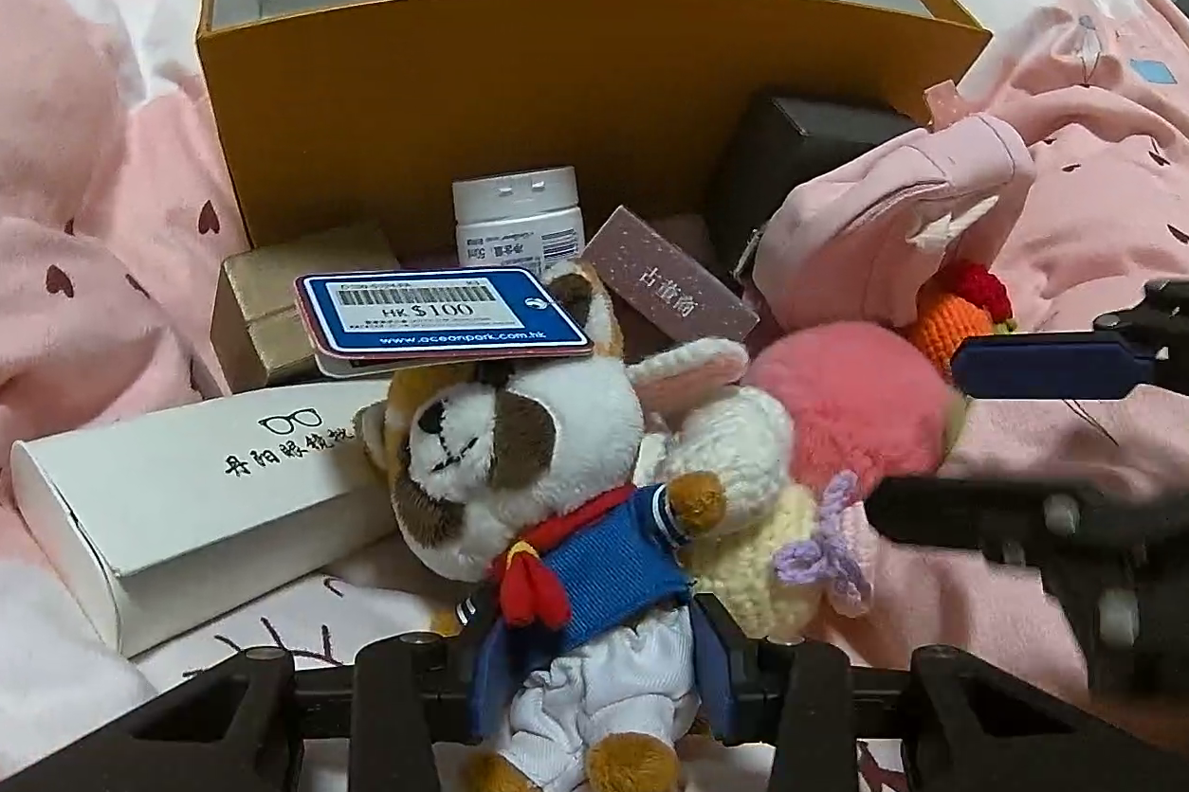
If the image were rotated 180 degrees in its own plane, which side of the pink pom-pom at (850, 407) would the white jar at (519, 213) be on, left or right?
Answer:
Right
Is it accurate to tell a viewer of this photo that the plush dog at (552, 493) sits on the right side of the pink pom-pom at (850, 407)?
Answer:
No
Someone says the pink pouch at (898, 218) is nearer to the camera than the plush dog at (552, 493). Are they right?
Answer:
No
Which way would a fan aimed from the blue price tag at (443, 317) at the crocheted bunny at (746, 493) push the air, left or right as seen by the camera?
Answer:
Right
